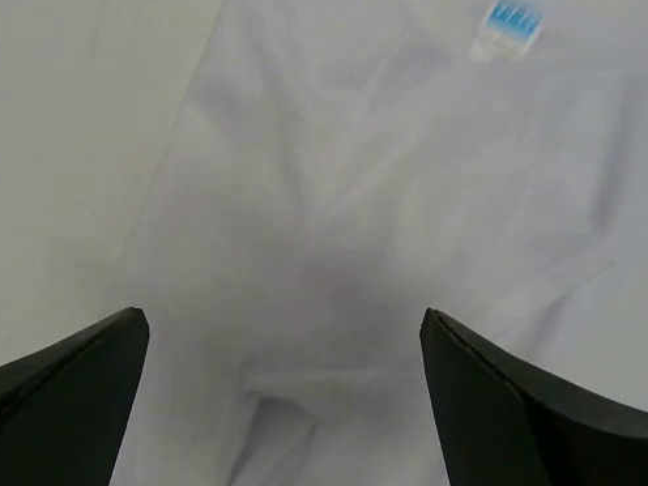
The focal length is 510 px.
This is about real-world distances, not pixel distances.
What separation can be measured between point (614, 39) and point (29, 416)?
262 millimetres

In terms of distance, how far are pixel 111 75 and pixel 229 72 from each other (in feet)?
0.19

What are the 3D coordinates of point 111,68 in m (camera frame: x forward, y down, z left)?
(0.244, -0.083, 0.102)

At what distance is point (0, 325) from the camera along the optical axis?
0.846 ft

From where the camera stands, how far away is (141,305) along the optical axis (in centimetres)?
25.4

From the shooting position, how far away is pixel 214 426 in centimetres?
25.8

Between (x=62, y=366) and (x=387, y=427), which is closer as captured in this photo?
(x=62, y=366)

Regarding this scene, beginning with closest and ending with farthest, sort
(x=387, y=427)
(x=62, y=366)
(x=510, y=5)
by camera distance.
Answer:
(x=62, y=366) < (x=510, y=5) < (x=387, y=427)

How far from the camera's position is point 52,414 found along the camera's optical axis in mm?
91

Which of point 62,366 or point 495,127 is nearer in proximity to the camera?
point 62,366

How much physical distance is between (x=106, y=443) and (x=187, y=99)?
17.2 cm

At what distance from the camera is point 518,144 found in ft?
0.79

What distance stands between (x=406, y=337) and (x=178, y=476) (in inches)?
5.55

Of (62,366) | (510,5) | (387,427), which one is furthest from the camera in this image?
(387,427)

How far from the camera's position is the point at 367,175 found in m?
0.24

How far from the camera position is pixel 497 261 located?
0.24 m

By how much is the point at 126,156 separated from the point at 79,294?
0.07 metres

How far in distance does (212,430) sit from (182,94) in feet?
0.55

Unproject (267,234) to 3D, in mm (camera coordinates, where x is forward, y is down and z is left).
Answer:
(248, -4, 28)

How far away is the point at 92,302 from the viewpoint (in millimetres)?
255

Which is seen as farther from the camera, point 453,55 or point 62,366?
point 453,55

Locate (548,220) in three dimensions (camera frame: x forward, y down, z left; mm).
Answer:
(242, -10, -104)

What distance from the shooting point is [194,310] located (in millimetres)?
253
